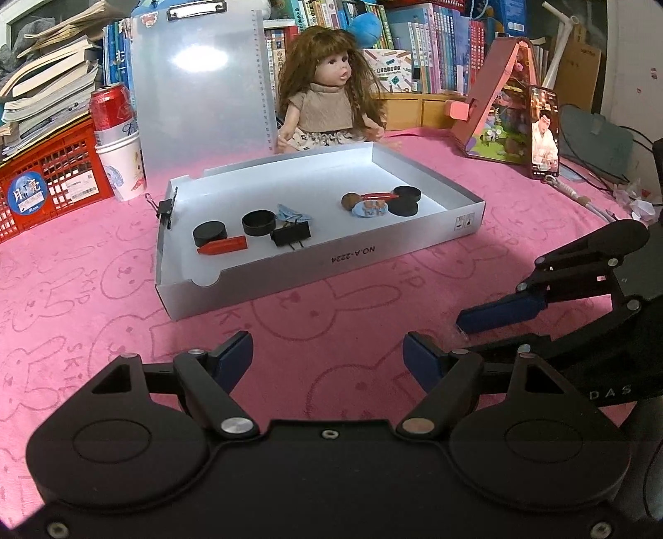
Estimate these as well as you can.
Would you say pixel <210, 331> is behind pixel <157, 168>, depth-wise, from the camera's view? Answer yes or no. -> no
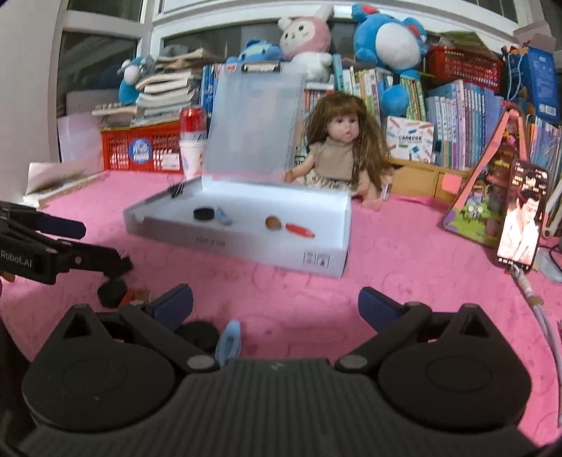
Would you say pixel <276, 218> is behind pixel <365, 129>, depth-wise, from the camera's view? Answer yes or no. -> no
